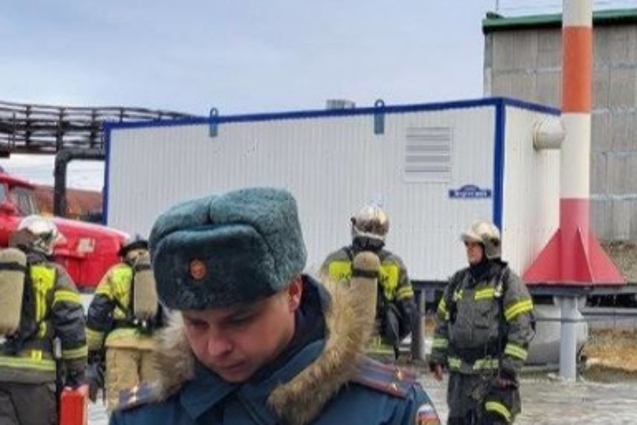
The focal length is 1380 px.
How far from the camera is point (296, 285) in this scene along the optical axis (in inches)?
101

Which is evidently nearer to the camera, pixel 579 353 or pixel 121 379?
pixel 121 379

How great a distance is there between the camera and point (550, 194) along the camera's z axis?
69.8 ft

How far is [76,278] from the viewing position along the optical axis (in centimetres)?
1752

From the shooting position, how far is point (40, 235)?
8321 millimetres

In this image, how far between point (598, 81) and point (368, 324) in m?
32.3

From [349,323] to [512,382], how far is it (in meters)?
6.49

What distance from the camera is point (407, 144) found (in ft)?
68.5

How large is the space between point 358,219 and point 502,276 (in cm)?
105

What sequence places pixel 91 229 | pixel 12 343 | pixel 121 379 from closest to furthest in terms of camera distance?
pixel 12 343 < pixel 121 379 < pixel 91 229

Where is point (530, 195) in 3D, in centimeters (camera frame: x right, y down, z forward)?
(310, -24, 2070)

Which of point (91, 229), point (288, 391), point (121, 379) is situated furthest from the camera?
point (91, 229)

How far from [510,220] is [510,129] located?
51.7 inches

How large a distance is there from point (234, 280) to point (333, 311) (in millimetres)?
269

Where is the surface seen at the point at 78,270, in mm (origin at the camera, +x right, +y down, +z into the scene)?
(-3077, 740, 17530)

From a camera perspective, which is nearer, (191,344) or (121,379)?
(191,344)

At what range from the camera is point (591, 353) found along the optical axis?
2498 centimetres

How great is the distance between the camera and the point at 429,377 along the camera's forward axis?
18.7m

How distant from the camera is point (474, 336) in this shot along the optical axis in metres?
8.93

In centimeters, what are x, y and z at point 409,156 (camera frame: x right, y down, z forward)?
(135, -84, 2086)

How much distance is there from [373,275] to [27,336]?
2.11 m

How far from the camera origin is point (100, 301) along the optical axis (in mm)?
9803

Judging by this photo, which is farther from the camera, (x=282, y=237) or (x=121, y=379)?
(x=121, y=379)
